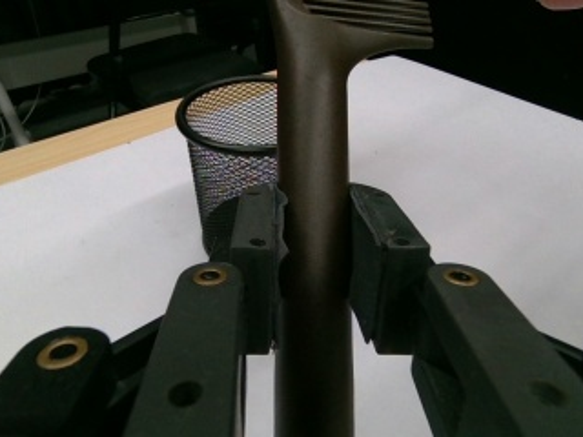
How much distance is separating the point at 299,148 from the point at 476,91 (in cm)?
46.5

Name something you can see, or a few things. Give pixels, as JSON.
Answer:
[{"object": "cup", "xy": [232, 144]}]

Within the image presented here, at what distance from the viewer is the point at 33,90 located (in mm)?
1744

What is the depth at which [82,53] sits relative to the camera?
1420mm

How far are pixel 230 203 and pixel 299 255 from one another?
5.02 inches

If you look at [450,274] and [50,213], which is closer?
[450,274]

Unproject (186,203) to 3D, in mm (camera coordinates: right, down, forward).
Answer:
(-83, -12, 314)

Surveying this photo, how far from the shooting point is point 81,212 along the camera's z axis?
30.3 centimetres

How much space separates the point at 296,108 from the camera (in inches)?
3.62

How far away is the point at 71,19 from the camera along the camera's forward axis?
1.50 m

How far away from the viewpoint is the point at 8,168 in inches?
14.89

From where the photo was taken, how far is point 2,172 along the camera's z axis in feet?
1.22

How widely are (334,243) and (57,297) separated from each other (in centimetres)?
22.0

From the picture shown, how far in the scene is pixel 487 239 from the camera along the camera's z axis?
0.29m

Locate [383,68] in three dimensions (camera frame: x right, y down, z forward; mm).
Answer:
(122, -199, 524)

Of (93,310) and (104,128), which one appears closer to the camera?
(93,310)

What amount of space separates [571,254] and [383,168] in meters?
0.15

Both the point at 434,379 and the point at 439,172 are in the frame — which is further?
the point at 439,172
